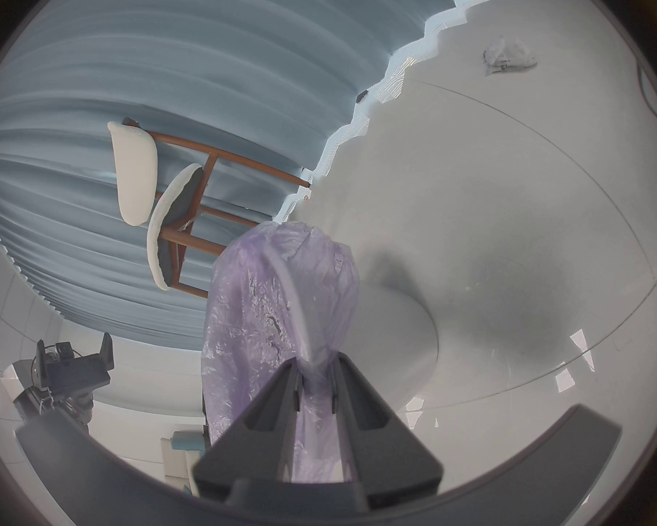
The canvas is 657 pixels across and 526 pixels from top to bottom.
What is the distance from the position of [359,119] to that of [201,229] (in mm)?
875

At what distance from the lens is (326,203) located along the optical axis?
0.60m

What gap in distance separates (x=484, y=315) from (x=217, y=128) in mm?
794

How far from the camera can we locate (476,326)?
8.01 inches

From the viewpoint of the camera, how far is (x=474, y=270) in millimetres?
223

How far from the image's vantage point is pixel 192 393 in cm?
236.0

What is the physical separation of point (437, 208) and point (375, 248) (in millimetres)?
146

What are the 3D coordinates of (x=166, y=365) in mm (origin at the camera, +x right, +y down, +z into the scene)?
(-2546, 1627, 2149)

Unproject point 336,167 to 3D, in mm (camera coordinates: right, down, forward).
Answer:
(29, -322, 601)

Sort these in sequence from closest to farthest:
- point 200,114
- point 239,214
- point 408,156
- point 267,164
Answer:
point 408,156, point 200,114, point 267,164, point 239,214

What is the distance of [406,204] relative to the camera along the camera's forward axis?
0.34m

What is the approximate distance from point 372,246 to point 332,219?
0.637 feet

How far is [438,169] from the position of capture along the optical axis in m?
0.29

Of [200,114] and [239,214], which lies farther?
[239,214]

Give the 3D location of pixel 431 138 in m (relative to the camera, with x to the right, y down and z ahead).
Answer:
(0.211, -0.251, 0.315)

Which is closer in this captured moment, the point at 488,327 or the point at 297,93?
the point at 488,327

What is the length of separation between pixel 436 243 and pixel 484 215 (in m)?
0.09

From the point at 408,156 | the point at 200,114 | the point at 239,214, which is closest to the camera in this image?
the point at 408,156

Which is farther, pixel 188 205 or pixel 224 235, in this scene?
pixel 224 235

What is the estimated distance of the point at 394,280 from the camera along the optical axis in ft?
1.08

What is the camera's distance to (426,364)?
224mm

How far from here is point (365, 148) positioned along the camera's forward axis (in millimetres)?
491

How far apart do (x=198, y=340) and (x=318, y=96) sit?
2.73 m
